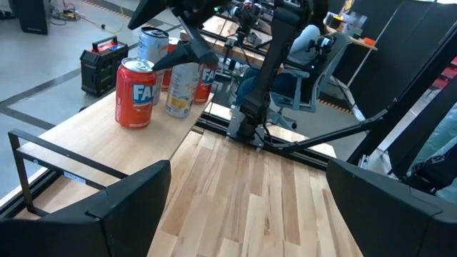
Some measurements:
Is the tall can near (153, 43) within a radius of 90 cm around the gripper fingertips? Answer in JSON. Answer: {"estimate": true}
